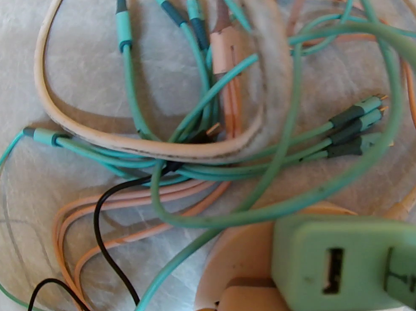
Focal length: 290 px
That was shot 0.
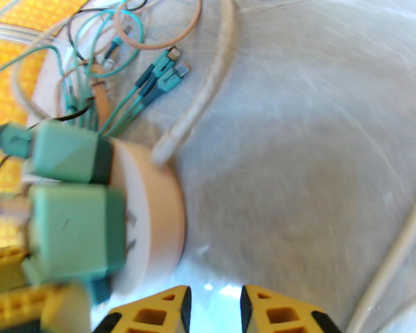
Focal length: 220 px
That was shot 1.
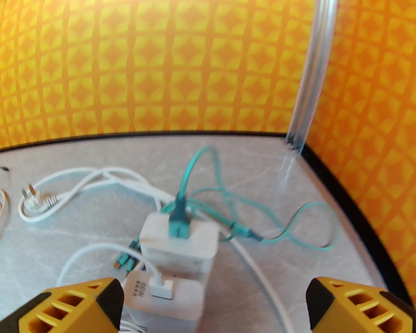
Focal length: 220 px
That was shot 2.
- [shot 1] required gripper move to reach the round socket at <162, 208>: 24 millimetres left, 25 millimetres up and 27 millimetres forward
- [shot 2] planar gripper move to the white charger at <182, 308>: 18 millimetres left and 32 millimetres down
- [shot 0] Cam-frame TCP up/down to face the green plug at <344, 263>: Up
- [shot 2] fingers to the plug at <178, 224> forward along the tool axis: 51 millimetres
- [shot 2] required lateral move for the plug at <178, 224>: Left
